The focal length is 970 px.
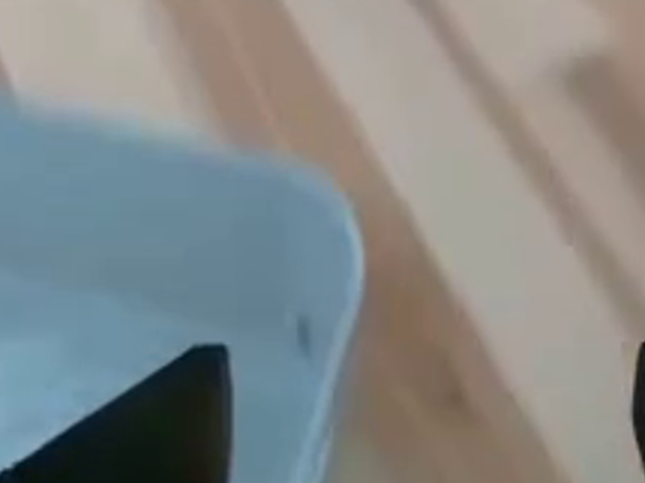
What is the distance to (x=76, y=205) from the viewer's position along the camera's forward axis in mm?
242

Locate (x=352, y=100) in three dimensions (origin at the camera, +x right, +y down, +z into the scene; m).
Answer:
(0.009, -0.044, 0.301)

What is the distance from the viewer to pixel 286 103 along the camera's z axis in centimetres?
30.3

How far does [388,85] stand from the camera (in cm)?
30.2

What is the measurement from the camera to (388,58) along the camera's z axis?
308mm

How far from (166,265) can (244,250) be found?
2.7 centimetres

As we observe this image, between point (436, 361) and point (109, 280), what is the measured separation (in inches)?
3.61

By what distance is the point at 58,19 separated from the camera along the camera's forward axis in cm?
32.8

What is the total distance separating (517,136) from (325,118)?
0.192ft

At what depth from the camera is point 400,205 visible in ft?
0.925

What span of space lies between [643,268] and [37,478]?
0.221 m

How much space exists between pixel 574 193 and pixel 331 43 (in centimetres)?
9.2

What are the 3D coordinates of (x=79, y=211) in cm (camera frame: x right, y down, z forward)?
(-6.1, -0.8, 24.4)

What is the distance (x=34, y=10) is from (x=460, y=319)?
182 mm

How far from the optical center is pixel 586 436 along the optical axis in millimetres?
245

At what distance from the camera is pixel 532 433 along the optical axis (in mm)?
247

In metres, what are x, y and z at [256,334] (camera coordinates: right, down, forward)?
(-0.018, 0.025, 0.266)

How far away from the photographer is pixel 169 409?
0.087m
